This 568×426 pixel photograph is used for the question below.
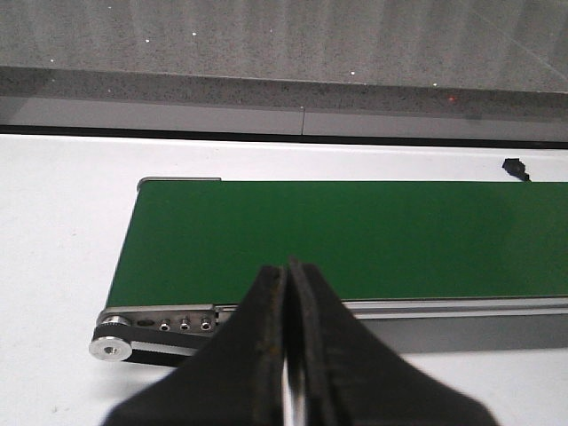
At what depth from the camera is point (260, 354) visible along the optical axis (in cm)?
7.3

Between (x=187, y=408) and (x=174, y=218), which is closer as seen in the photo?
(x=187, y=408)

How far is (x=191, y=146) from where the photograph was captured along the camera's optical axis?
0.602 metres

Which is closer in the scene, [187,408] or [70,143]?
[187,408]

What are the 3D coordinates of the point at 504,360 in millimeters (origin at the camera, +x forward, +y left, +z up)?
(373, -187, -142)

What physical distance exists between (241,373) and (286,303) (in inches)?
1.79

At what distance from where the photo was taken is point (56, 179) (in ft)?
1.715

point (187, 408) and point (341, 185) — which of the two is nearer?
point (187, 408)

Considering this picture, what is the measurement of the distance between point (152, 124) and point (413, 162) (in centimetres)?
36.7

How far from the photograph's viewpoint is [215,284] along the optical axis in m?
0.331

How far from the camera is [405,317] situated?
1.113ft

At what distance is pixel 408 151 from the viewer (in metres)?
0.630

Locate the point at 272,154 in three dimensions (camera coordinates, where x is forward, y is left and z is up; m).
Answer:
(0.601, 0.018, 0.053)

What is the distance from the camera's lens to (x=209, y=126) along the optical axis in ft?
2.008

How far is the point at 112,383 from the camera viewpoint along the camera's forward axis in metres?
0.336

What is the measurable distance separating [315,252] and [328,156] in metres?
0.264

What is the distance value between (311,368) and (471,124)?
0.629 meters

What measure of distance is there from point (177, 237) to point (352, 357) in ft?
1.026

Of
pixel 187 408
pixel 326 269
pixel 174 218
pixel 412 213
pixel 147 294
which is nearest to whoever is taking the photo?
pixel 187 408

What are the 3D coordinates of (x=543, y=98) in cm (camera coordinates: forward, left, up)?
(60.0, -35.4, 12.9)

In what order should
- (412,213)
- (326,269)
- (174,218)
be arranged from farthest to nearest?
(412,213), (174,218), (326,269)

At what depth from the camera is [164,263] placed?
344mm

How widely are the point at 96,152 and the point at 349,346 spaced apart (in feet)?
1.860
